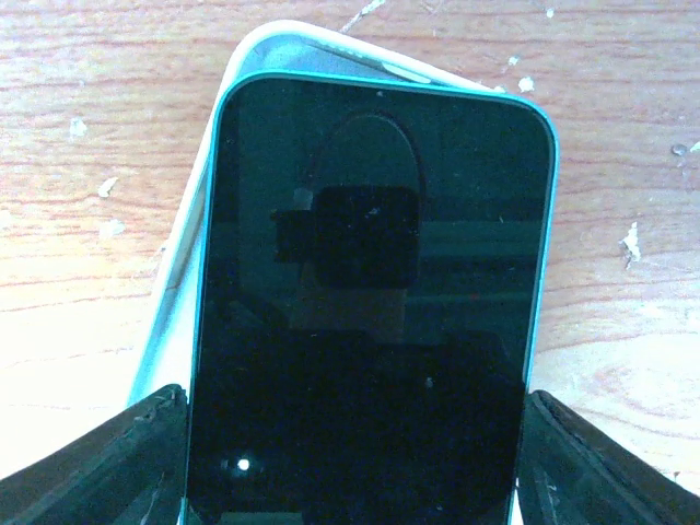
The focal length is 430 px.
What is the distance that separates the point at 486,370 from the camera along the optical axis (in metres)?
0.090

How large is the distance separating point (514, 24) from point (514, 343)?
2.98 inches

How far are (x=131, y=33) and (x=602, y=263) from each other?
13.2cm

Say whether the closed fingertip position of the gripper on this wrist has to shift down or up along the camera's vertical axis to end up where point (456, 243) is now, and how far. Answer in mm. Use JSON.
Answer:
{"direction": "up", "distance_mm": 36}

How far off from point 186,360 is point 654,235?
0.124 metres

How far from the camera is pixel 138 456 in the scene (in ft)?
0.213

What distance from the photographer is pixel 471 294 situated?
0.296ft

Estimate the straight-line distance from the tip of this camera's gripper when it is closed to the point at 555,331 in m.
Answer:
0.054

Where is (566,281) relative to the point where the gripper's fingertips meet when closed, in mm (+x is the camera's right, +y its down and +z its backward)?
(53, -27, -11)

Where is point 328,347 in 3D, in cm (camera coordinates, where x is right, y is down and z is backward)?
(-0.4, 1.8, -9.0)

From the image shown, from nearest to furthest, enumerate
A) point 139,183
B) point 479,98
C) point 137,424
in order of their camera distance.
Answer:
point 137,424 < point 479,98 < point 139,183

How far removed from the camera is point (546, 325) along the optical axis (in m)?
0.108

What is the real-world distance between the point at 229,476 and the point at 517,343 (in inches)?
2.59

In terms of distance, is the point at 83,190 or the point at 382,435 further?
the point at 83,190

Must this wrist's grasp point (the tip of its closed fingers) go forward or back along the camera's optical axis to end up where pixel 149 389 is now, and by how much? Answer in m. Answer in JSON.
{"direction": "forward", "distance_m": 0.021}

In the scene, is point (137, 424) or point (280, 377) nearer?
point (137, 424)

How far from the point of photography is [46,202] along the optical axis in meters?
0.112

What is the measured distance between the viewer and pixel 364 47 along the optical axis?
105 mm

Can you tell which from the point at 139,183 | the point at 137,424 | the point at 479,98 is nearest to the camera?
the point at 137,424

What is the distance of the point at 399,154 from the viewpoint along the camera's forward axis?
9.0 cm

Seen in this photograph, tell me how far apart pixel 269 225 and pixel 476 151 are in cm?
4.6

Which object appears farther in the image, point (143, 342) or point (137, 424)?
point (143, 342)

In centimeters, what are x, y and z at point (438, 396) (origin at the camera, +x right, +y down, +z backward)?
(1.9, 2.9, -9.0)

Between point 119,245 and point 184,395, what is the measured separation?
4.9 centimetres

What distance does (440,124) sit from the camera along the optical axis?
0.090 m

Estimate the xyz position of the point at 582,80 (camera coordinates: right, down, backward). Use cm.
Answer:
(5.6, -4.4, -10.3)

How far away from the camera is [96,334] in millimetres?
115
